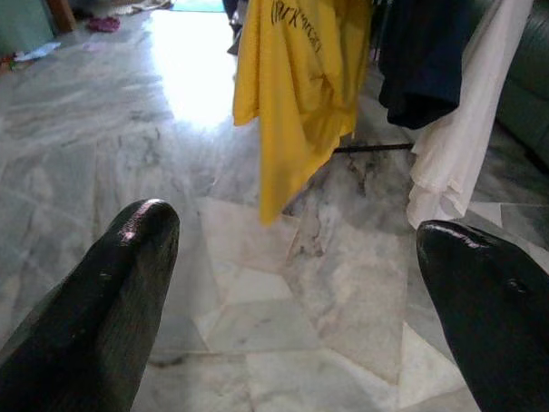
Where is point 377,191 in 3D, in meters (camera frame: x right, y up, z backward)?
(0.326, 0.048, -1.172)

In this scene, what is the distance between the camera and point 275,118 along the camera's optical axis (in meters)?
0.602

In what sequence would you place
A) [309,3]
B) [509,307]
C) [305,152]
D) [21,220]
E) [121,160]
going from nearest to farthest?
[509,307]
[309,3]
[305,152]
[21,220]
[121,160]

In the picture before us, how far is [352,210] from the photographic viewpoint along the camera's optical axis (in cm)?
111.9

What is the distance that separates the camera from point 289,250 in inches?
39.84

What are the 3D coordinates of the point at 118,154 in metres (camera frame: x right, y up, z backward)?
(-0.563, 0.185, -1.330)

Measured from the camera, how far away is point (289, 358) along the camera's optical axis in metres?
0.803

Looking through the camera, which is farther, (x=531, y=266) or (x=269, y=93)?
(x=269, y=93)

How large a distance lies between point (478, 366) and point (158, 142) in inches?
55.73

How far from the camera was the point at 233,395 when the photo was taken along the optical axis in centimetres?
75.5

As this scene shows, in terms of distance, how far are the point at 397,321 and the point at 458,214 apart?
0.925ft

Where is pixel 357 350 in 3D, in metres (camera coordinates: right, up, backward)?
(0.184, -0.318, -0.813)

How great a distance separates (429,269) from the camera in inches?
3.74

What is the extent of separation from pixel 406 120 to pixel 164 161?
0.911 m

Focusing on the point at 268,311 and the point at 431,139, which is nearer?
the point at 431,139

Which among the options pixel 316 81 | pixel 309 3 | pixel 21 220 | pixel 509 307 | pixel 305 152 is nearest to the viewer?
pixel 509 307

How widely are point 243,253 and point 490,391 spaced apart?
94.3cm

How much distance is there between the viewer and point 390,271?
957 millimetres

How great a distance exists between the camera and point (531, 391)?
0.203ft

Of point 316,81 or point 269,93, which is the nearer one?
point 269,93

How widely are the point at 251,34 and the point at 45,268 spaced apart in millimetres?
837

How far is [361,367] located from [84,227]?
2.753 ft

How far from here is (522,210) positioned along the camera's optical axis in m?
1.103
